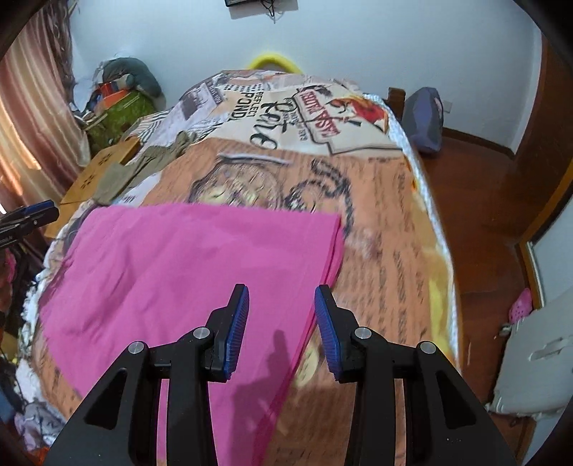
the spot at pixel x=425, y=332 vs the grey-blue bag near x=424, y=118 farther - the grey-blue bag near x=424, y=118
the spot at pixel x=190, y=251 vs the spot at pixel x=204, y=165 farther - the spot at pixel x=204, y=165
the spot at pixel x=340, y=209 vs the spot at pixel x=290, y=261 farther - the spot at pixel x=340, y=209
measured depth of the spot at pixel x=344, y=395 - 0.15 m
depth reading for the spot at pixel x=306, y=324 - 0.18 m
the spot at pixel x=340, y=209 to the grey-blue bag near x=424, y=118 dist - 1.27 m
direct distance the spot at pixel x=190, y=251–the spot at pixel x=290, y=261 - 0.10 m
